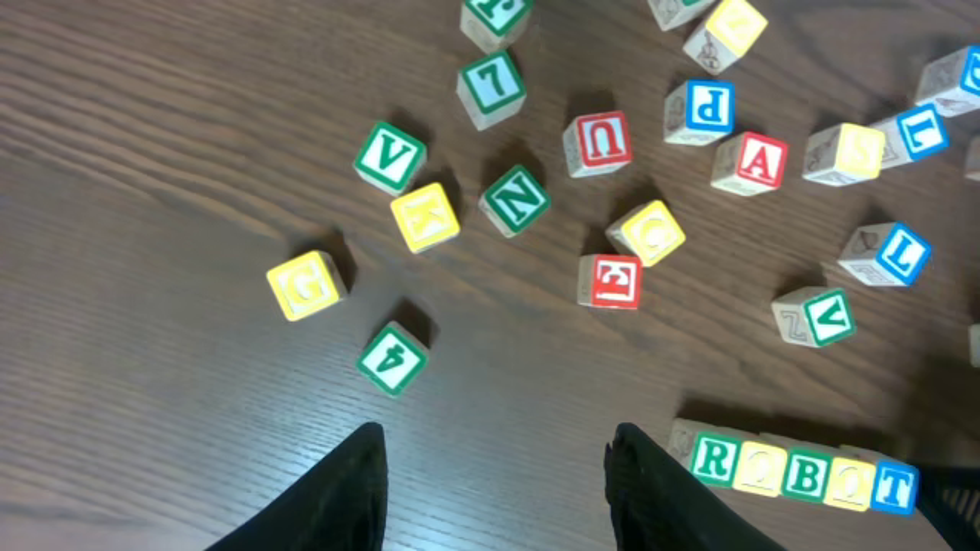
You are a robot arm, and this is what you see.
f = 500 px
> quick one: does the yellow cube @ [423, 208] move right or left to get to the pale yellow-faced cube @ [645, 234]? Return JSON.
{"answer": "right"}
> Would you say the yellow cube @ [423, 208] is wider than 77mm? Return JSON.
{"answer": false}
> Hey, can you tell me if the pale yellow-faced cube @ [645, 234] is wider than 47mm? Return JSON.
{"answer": false}
